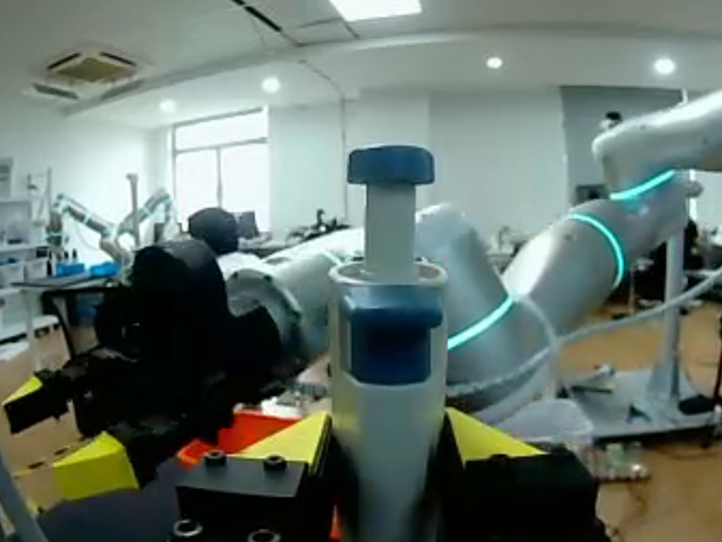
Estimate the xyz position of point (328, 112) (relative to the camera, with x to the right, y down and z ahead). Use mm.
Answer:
(-412, -1966, 5418)

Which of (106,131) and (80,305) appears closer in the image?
(80,305)

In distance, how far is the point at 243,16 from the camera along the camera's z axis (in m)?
2.952

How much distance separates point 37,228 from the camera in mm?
4054

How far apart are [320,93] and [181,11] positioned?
257.2 cm

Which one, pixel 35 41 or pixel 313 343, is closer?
pixel 313 343

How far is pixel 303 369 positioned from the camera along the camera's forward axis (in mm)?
343

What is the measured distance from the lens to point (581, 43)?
3.298 m

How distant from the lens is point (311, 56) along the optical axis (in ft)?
12.179

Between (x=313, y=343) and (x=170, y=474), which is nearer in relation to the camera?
(x=313, y=343)

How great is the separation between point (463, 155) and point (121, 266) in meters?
3.898

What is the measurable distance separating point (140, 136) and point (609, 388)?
6.322m

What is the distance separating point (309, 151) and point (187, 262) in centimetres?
552.9

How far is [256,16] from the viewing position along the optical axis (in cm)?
297.5

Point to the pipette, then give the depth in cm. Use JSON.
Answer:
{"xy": [388, 416], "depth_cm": 10.3}

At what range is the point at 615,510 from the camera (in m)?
1.350

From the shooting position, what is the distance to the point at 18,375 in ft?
9.198

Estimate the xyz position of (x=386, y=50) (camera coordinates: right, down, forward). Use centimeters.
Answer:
(21.5, -196.2, 371.5)
